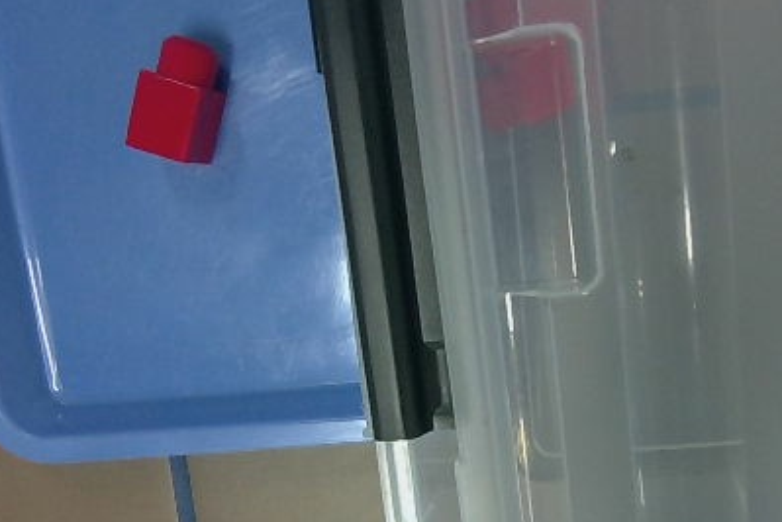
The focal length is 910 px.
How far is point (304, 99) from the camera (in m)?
0.457
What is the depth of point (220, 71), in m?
0.457
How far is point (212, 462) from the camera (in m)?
0.498
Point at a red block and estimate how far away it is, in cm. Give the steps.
Position in the image: (177, 104)
Edge pixels: (166, 158), (192, 39)
Size in pixels = √((192 - 166)² + (158 - 39)²) = 122 px
True size ≈ 5.9 cm
Distance = focal length · true size / size in pixels = 910 · 5.9 / 122 = 44.0 cm
